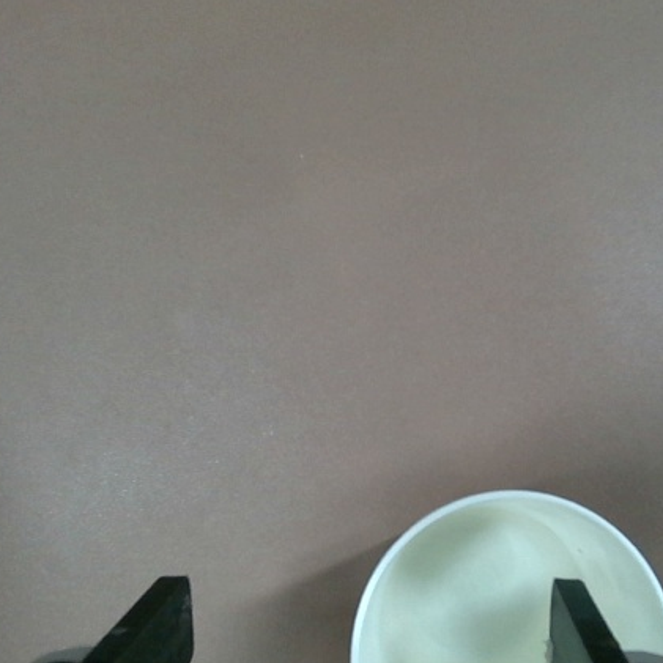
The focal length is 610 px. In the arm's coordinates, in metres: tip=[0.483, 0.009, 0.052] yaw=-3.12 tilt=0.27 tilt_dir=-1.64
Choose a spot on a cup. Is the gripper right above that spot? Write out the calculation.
Cup: pixel (482, 627)
Going straight down, the gripper lands at: (371, 612)
Gap right in the image ≈ 0.038 m
Gap up in the image ≈ -0.017 m
Image right, in the arm's axes = (cos(yaw), sin(yaw)) = (cos(-3.12), sin(-3.12)) = (-1.000, -0.022)
Image up, in the arm's axes = (-sin(yaw), cos(yaw)) = (0.022, -1.000)
Move = gap right * image right + gap up * image up = 0.038 * (-1.000, -0.022) + (-0.017) * (0.022, -1.000) = (-0.038, 0.016) m
Target = tip + move = (0.483, 0.009) + (-0.038, 0.016) = (0.445, 0.025) m
Distance to move = sqrt((-0.038)^2 + 0.016^2) = 0.041 m
Lined up (within 0.02 m)? 0.041 >= 0.02, so no
